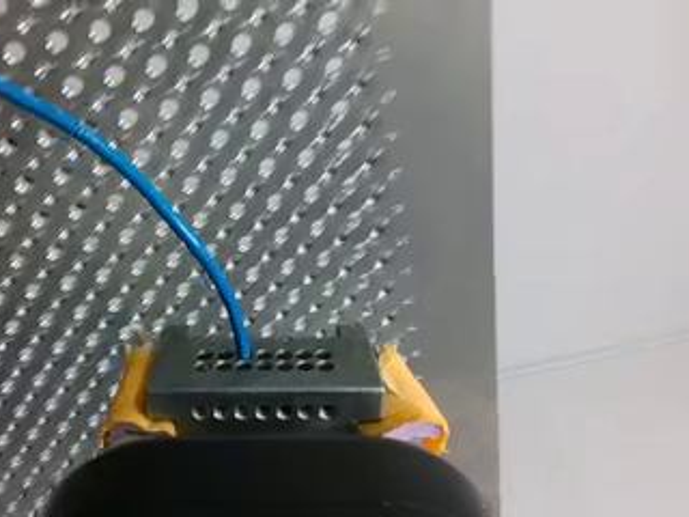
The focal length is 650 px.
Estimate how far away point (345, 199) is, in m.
0.338
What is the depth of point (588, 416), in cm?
113.0
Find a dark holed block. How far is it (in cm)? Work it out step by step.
Position in the image: (268, 373)
Endpoints: (147, 381), (380, 381)
Span in the image = 380 − 147 = 233 px
Physical span ≈ 4.0 cm
Depth = focal length × physical span ÷ span in the image = 650 × 4.0 ÷ 233 = 11.2 cm
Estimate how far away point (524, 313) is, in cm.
117.1
